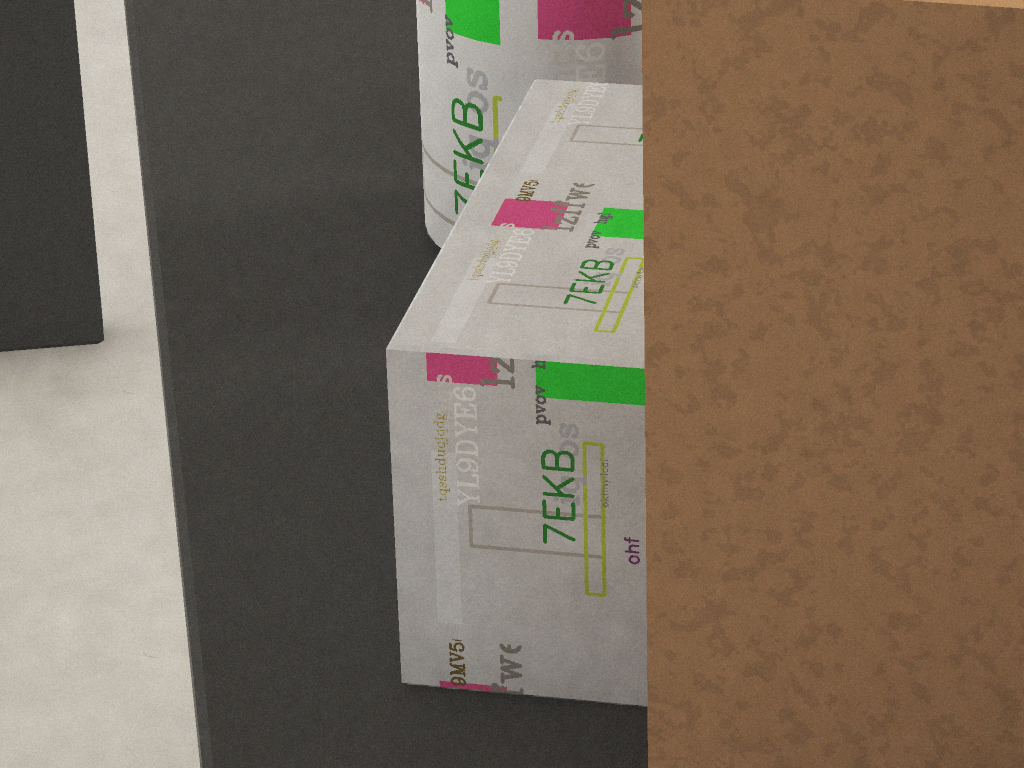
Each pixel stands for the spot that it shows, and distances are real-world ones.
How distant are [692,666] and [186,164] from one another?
1.167 ft

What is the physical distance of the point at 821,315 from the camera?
512 millimetres

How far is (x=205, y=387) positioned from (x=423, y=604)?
0.458ft

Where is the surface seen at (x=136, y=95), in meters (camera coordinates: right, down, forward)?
(-0.102, -0.078, 0.914)

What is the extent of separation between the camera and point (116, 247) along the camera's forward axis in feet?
7.572

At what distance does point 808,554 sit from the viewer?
53.1 centimetres

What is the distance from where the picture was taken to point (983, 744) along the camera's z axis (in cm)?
53.9

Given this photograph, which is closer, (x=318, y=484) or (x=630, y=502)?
(x=630, y=502)

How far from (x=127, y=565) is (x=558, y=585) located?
1.319 m

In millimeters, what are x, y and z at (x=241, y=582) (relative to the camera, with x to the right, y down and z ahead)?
(-55, 40, 678)

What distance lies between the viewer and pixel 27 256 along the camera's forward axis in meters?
2.138

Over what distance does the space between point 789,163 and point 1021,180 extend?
0.035 meters

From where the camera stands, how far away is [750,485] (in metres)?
0.528

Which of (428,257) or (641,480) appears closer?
(641,480)

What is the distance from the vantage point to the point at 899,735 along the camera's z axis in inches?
21.34

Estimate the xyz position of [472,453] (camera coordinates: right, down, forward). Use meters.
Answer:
(-0.007, 0.013, 0.615)

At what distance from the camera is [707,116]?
19.75 inches

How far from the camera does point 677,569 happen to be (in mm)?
539

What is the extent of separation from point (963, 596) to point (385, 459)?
0.219 metres

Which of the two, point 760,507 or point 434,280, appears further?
point 434,280

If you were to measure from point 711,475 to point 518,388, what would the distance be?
0.084 m

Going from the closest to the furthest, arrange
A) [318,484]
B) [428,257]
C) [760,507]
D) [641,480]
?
[760,507] → [641,480] → [318,484] → [428,257]

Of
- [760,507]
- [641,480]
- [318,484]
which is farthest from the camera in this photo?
[318,484]
